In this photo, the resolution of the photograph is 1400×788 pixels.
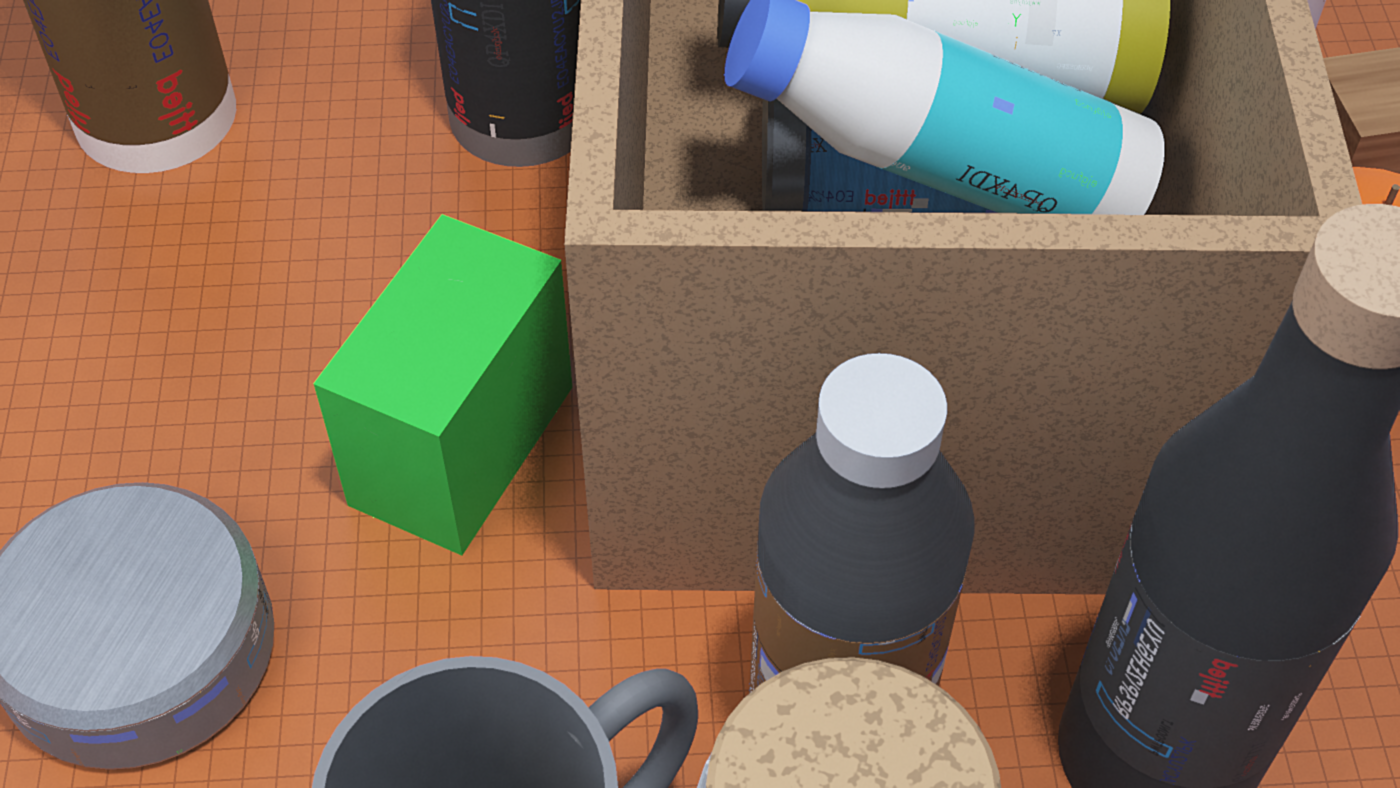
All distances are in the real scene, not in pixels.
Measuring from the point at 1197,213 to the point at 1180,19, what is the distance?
6.9 centimetres

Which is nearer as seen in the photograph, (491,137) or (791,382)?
(791,382)

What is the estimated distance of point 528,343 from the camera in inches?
23.02

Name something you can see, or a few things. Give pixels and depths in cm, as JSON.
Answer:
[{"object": "bottle", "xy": [863, 529], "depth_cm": 44.6}]

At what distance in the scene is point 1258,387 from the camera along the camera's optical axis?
0.410m

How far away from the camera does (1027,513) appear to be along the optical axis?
55.3cm

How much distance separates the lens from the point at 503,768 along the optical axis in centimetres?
50.4

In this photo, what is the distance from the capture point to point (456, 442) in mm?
559

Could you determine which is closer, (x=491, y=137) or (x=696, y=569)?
(x=696, y=569)

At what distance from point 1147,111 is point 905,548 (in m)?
0.259

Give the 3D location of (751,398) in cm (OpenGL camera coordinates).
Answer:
(1.4, -0.1, -50.7)

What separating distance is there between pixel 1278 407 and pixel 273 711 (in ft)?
1.050

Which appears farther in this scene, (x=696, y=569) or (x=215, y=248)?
(x=215, y=248)

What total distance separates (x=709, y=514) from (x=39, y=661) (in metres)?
0.201

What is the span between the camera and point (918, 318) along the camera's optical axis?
47.8 cm

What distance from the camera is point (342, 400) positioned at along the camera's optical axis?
0.555 m

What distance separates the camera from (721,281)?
466mm

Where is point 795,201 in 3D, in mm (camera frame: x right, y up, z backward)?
(33, 67, -639)
